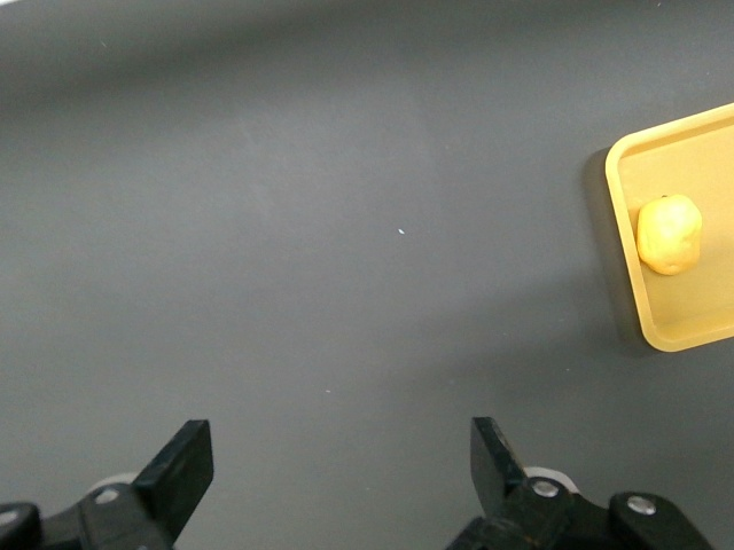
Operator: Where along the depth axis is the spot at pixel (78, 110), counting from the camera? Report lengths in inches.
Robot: It's about 21.6in away.
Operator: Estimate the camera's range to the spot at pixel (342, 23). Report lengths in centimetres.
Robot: It's roughly 52.6cm from the lens.
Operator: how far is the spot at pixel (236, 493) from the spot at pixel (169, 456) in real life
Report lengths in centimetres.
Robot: Somewhere around 54.8cm.
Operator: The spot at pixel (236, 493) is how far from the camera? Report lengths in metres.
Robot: I'd say 0.600m.
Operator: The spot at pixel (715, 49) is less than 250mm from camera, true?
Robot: Nope
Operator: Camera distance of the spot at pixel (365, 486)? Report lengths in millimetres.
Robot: It's 592mm away.
